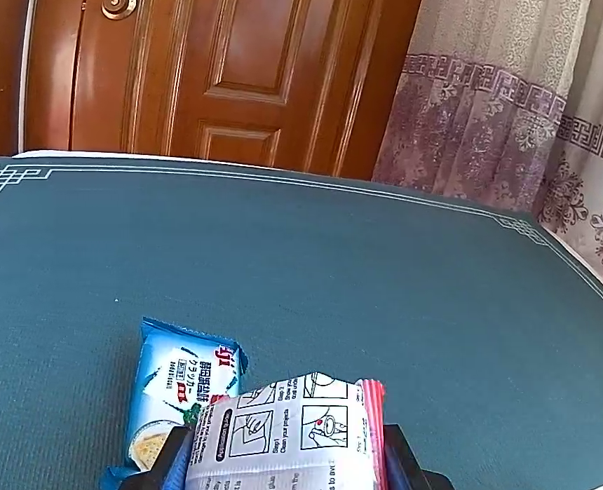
Find the real distance, not the image one, between the teal table at (357, 266) and the blue cracker pack at (181, 392). (in cm) 20.6 cm
Find the real distance, not the image one, between the surface at (8, 357) and the surface at (310, 43). (in cm) 90.0 cm
Find the real distance, not the image one, between the surface at (194, 8) and the surface at (485, 484). (in cm) 93.8 cm
Find the real distance, not the image one, between the surface at (556, 118) and the surface at (167, 430). (in cm) 68.7 cm
Along the viewing direction, how far away is the surface at (556, 118), in cm? 58.1 cm
Which is further off, the teal table at (357, 266) or the surface at (8, 357)? The teal table at (357, 266)
